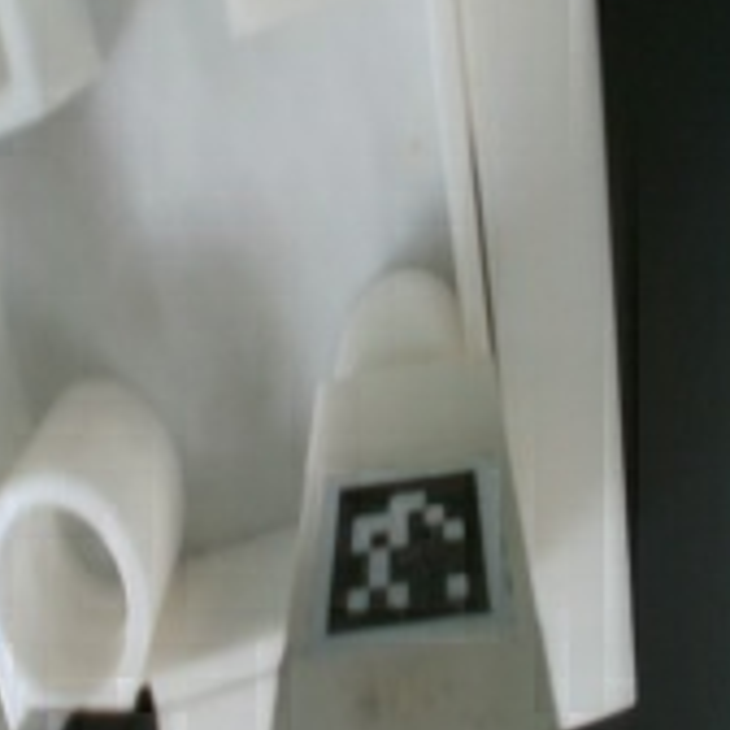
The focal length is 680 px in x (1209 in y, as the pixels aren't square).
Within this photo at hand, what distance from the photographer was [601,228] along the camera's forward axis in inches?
4.62

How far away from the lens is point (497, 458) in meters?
0.104

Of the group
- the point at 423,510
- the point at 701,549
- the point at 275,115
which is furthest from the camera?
the point at 701,549

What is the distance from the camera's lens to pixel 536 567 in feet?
0.432

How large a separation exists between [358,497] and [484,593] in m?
0.024

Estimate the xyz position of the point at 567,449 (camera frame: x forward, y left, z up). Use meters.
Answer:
(0.127, -0.038, -0.009)

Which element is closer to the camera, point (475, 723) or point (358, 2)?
point (475, 723)

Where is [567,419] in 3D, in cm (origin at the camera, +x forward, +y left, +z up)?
(12.5, -3.7, -0.6)

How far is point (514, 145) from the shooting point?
0.378ft

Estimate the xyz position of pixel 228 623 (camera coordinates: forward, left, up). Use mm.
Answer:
(146, 29, -31)

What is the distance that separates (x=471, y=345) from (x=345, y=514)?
1.37 inches

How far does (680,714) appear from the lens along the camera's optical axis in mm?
173

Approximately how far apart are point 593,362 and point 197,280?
0.271 feet

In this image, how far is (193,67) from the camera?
5.54 inches

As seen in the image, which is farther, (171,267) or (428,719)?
(171,267)

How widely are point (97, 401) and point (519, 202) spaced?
9.3 centimetres

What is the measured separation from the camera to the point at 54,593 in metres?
0.153

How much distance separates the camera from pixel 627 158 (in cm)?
14.3

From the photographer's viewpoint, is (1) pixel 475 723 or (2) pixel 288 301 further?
(2) pixel 288 301

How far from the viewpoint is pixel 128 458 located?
0.478 feet

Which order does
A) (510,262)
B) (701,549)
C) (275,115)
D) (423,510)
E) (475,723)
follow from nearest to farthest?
(475,723) < (423,510) < (510,262) < (275,115) < (701,549)

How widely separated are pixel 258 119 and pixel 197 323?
0.029 metres
